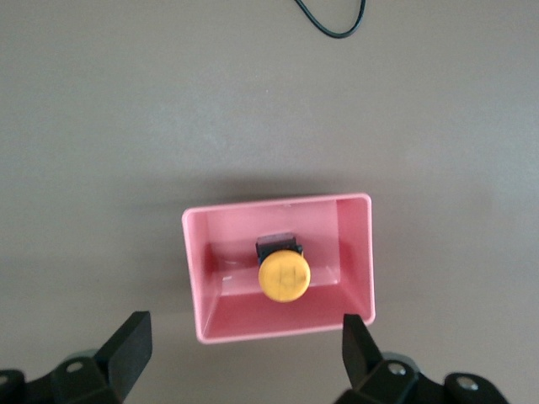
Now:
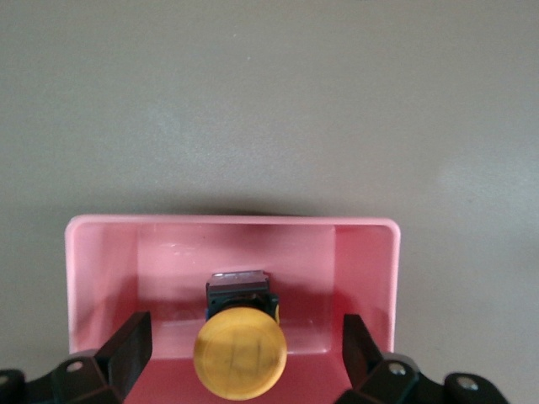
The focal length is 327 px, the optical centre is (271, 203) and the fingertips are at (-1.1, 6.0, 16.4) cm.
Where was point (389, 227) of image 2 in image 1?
[365, 198]
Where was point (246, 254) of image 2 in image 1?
[279, 223]
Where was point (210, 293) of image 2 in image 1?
[260, 248]
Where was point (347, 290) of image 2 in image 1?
[347, 241]
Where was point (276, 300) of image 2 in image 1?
[301, 249]
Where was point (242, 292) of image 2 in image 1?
[280, 245]
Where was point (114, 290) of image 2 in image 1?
[202, 252]
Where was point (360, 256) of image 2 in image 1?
[351, 217]
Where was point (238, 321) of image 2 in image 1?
[281, 258]
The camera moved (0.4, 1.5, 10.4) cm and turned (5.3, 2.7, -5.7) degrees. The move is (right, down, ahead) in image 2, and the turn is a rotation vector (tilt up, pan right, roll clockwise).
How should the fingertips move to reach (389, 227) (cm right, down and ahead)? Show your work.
Same point in image 1: (365, 198)
Lens distortion: small
Corrected for the turn = (365, 198) rotated by (-5.3, -2.7, 5.7) degrees = (347, 237)
Shift in x = 347 - 389 = -42 px
Pixels from centre = 347 - 271 = 76 px
Depth = (focal length * move right - pixels from centre * move ahead) / shift = (327 * 0.4 - 76 * 10.4) / (-42) = (130.8 - 790.4) / (-42) = -659.6 / (-42) = 15.7 cm
Right of the camera = (x - centre x) * depth / focal length = (389 - 271) * 15.7 / 327 = 5.7 cm
Down from the camera = (y - centre y) * depth / focal length = (227 - 203) * 15.7 / 327 = 1.2 cm
From the fingertips = (right, down, depth) - fingertips = (5.7, 1.2, 15.7) - (-1.1, 6.0, 16.4) = (6.8, -4.8, -0.7) cm
Would closing now pinch that exact spot? no
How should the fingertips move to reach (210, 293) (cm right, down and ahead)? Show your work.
Same point in image 1: (260, 248)
Lens distortion: small
Corrected for the turn = (260, 248) rotated by (-5.3, -2.7, 5.7) degrees = (238, 277)
Shift in x = 238 - 210 = 28 px
Pixels from centre = 238 - 271 = -33 px
Depth = (focal length * move right - pixels from centre * move ahead) / shift = (327 * 0.4 - (-33) * 10.4) / 28 = (130.8 - (-343.2)) / 28 = 474 / 28 = 16.9 cm
Right of the camera = (x - centre x) * depth / focal length = (210 - 271) * 16.9 / 327 = -3.2 cm
Down from the camera = (y - centre y) * depth / focal length = (293 - 203) * 16.9 / 327 = 4.7 cm
From the fingertips = (right, down, depth) - fingertips = (-3.2, 4.7, 16.9) - (-1.1, 6.0, 16.4) = (-2.1, -1.3, 0.5) cm
Would closing now pinch that exact spot? maybe
